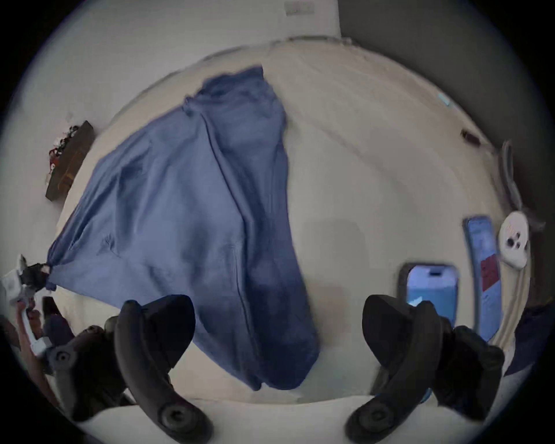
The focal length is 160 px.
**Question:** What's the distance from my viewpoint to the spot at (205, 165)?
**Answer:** About 169 mm

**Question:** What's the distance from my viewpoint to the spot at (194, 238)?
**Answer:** About 150 mm

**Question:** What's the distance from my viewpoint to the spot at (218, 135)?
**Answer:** About 186 mm

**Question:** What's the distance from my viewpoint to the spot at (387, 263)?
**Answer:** About 114 mm

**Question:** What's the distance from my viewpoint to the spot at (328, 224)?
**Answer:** About 133 mm

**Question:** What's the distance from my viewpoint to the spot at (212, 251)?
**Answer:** About 146 mm

